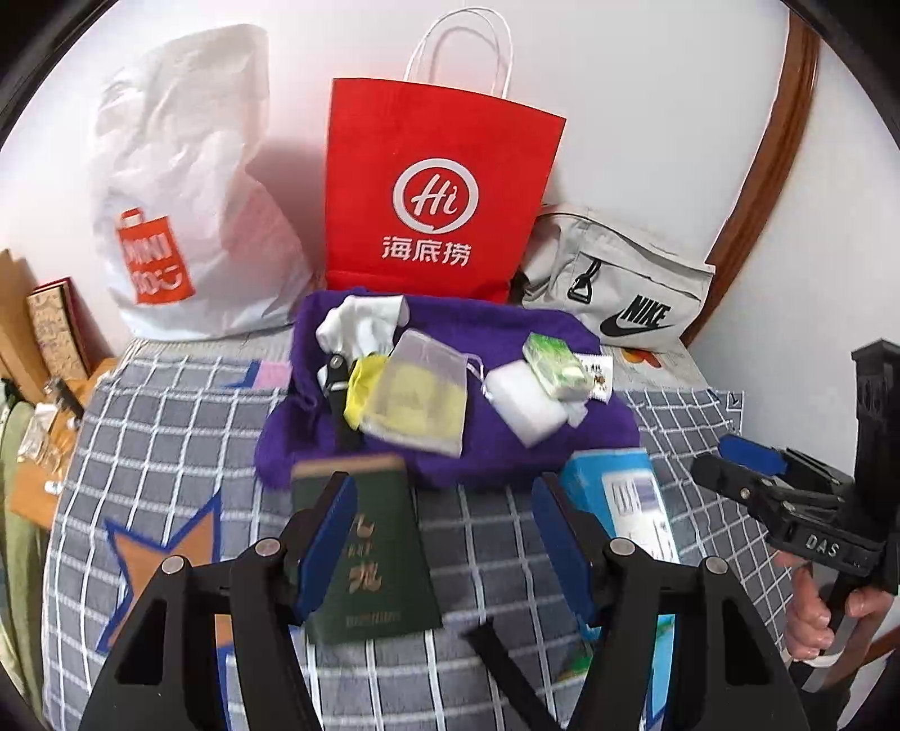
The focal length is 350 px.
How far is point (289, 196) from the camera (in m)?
0.370
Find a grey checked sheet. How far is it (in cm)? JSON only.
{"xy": [169, 427], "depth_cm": 25.3}
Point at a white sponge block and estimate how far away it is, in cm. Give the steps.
Pixel: (526, 402)
Edges: (497, 368), (550, 434)
Span in pixels = √((550 - 497)² + (434 - 368)²) = 85 px
Real span ≈ 8.3 cm
Depth = focal length · real span / span in pixels = 350 · 8.3 / 85 = 34.2 cm
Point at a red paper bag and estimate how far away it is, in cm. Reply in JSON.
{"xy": [433, 191], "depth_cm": 30.3}
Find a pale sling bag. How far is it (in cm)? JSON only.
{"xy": [625, 287], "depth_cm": 40.1}
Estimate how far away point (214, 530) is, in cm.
21.2
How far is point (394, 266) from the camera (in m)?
0.370
